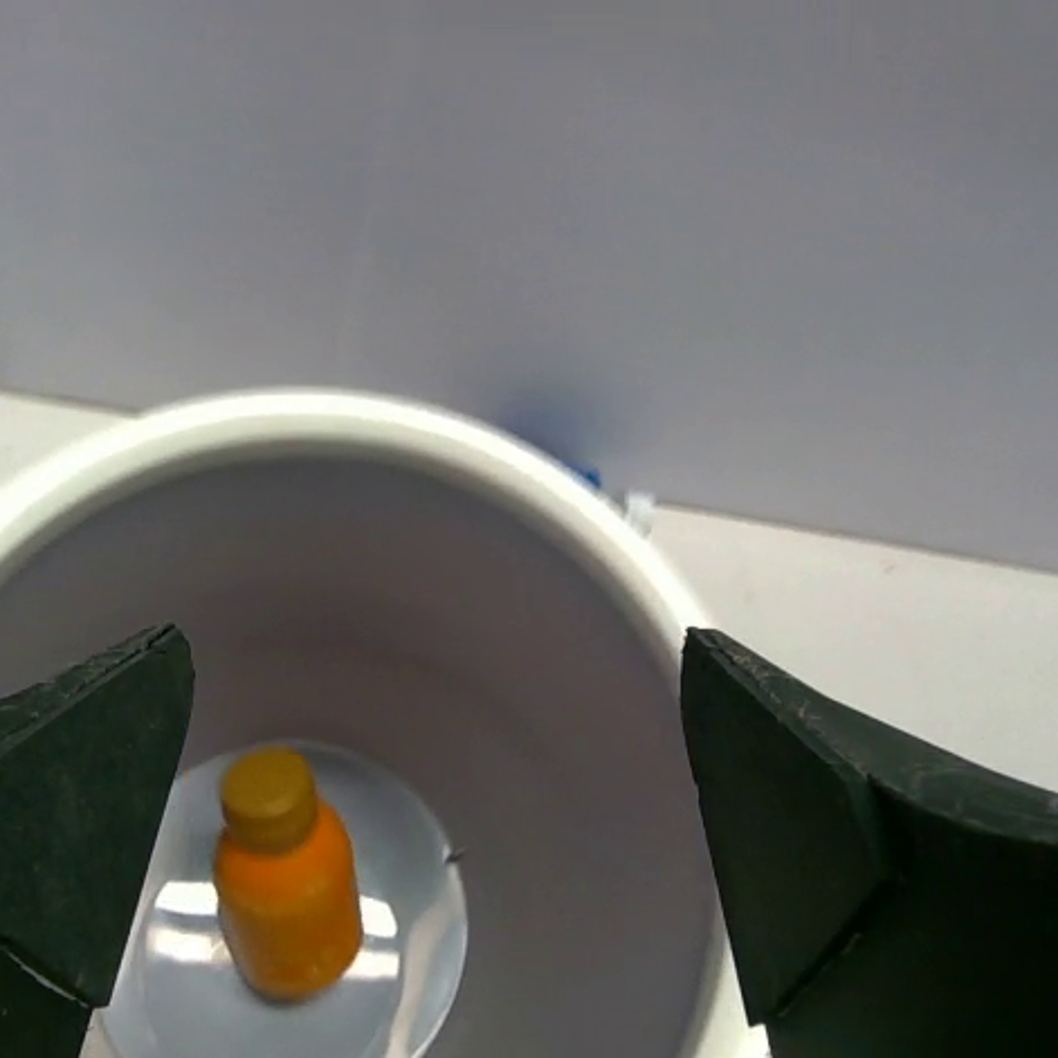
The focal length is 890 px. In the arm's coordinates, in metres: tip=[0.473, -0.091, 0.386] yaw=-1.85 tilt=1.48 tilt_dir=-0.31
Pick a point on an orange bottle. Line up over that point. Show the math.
Orange bottle: pixel (284, 852)
Spot straight below the gripper: (287, 937)
Error right in the picture ≈ -0.007 m
Error up in the picture ≈ 0.024 m
Picture right, in the arm's axes = (cos(yaw), sin(yaw)) = (cos(-1.85), sin(-1.85)) = (-0.276, -0.961)
Picture up, in the arm's axes = (-sin(yaw), cos(yaw)) = (0.961, -0.276)
Move = error right × picture right + error up × picture up = -0.007 × (-0.276, -0.961) + 0.024 × (0.961, -0.276) = (0.025, 0.000) m
Target = tip + move = (0.473, -0.091) + (0.025, 0.000) = (0.498, -0.091) m
Length of the move = √(0.025² + 0.000²) = 0.025 m
Lined up before the move (within 0.02 m)? 0.025 ≥ 0.02, so no
